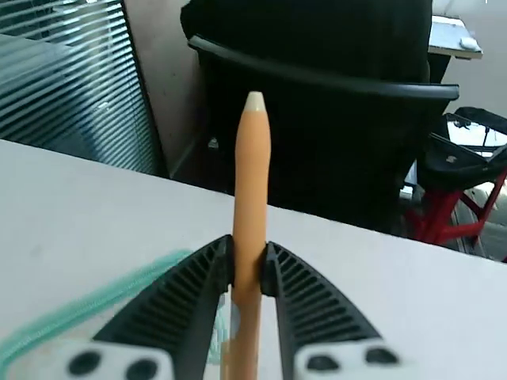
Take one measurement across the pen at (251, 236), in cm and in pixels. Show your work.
Actual size ≈ 1.3 cm
Opposite edges: (232, 235), (265, 237)
Size in the image = √((265 - 232)² + (237 - 235)²) = 33 px
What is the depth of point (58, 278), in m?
0.464
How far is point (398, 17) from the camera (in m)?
0.626
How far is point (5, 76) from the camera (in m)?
0.837
